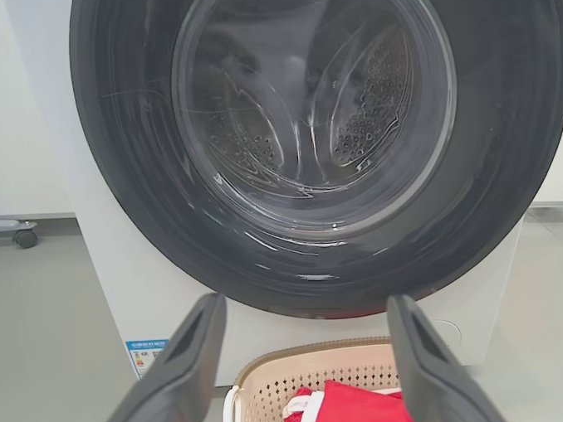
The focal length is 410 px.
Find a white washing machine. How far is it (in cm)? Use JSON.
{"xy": [305, 96], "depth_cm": 47.7}
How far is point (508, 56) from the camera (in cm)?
34.1
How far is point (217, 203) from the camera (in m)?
0.48
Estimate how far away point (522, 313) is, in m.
0.83
